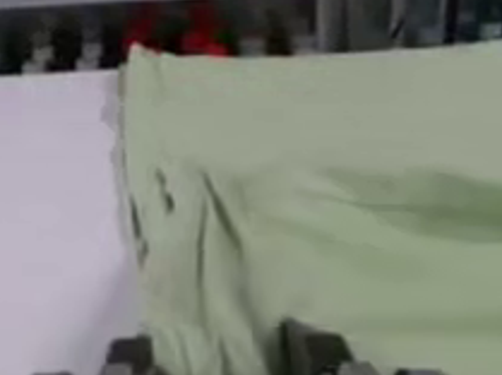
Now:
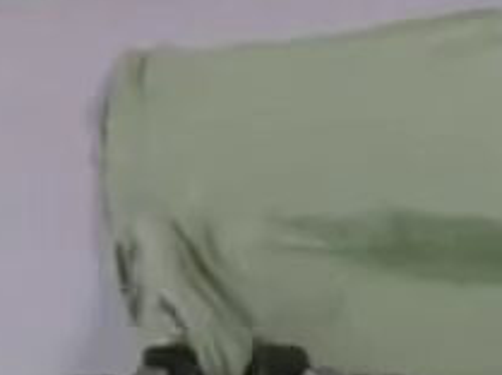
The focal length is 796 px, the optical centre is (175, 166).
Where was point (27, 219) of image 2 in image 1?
out of view
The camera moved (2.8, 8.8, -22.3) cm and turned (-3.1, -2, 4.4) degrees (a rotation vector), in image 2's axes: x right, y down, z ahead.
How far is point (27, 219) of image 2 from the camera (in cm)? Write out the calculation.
Match in image 1: out of view, so can't triangulate
Estimated depth ≈ 37.1 cm
